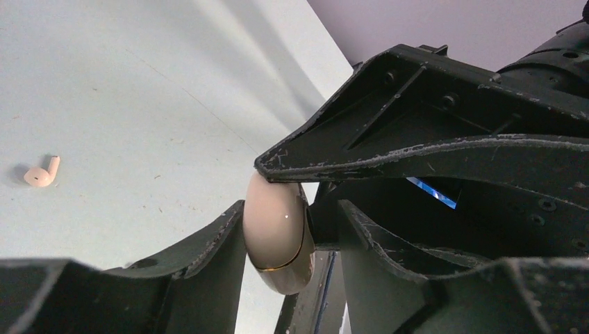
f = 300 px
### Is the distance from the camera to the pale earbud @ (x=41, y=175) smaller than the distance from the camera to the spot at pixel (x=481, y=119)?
No.

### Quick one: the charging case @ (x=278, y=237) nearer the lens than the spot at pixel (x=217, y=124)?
Yes.

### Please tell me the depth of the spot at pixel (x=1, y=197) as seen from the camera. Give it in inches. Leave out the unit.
9.3

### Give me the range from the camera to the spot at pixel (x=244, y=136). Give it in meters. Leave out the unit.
0.443

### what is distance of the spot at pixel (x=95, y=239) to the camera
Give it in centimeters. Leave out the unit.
27.5

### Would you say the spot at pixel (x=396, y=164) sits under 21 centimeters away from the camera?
Yes.

